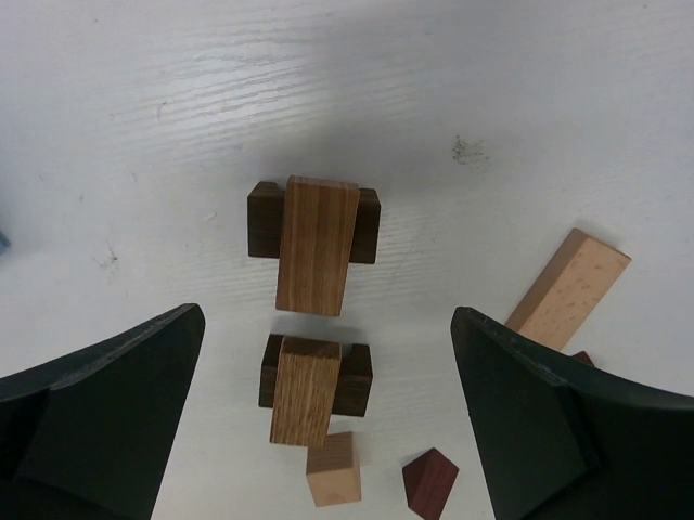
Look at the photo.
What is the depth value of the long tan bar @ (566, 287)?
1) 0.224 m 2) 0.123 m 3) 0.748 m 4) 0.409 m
1
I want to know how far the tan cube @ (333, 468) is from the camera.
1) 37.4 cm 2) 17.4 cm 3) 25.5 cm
3
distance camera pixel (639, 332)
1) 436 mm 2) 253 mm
2
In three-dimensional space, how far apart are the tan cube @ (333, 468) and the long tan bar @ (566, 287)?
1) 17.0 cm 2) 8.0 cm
1
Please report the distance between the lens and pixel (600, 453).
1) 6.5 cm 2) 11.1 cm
1
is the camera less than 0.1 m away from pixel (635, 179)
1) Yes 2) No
2
